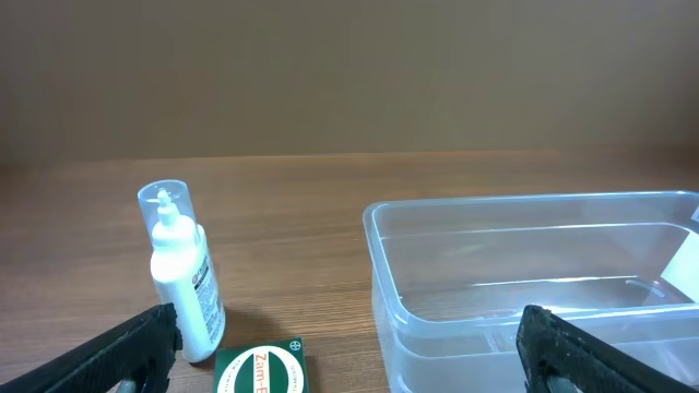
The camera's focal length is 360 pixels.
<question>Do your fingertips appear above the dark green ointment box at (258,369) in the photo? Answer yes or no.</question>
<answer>yes</answer>
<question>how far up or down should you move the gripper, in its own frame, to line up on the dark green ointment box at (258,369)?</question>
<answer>13.8 centimeters down</answer>
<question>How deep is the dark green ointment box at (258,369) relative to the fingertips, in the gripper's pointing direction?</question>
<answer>approximately 9.3 centimeters</answer>
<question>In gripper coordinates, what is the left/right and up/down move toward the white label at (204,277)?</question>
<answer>10.2 centimeters left / 8.9 centimeters down</answer>
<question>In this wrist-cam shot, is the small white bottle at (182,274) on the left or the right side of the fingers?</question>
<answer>left</answer>
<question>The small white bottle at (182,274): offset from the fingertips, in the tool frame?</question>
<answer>10.8 centimeters left / 7.3 centimeters down / 11.2 centimeters forward</answer>
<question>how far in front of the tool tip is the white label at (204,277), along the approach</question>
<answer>approximately 12.8 centimeters</answer>
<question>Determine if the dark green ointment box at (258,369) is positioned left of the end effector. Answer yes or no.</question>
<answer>yes</answer>
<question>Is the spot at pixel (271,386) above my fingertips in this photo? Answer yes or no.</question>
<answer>no</answer>
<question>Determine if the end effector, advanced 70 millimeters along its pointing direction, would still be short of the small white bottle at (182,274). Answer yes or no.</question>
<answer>yes</answer>
